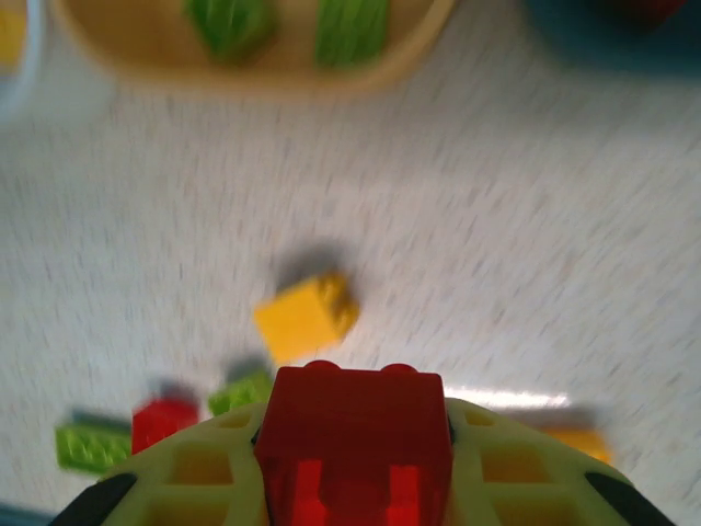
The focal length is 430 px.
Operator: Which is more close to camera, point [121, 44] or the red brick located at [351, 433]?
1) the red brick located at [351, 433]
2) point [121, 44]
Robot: 1
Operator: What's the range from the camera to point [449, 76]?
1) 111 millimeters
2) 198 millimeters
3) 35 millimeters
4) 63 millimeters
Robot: 2
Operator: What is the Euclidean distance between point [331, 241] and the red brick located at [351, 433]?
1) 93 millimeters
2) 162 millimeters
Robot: 2
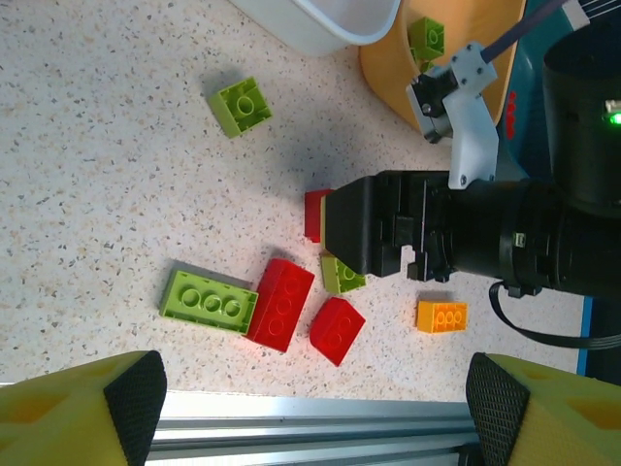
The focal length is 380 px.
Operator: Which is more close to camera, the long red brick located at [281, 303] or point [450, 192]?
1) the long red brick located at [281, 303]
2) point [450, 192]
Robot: 2
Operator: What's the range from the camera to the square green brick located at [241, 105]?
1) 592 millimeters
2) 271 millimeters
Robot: 2
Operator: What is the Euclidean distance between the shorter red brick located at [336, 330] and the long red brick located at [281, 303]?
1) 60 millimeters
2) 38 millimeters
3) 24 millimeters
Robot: 1
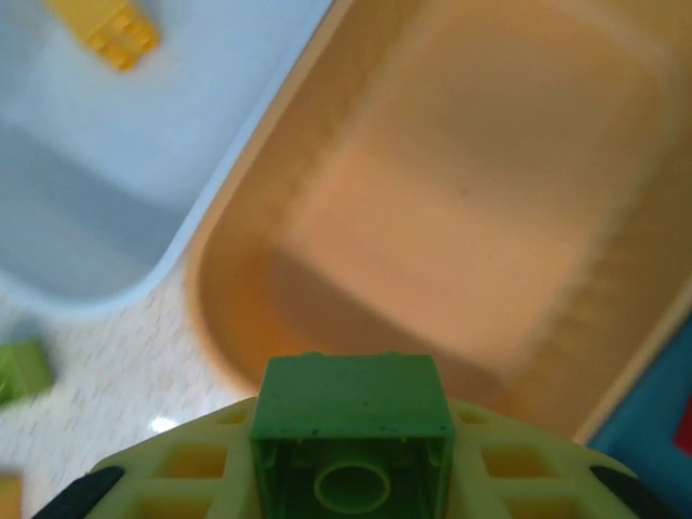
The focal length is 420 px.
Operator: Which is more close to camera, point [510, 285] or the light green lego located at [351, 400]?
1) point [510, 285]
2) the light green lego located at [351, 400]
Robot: 2
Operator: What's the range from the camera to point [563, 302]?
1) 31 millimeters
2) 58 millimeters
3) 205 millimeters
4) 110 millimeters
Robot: 3
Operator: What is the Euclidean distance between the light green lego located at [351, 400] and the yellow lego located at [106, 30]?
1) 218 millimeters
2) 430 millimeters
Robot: 1
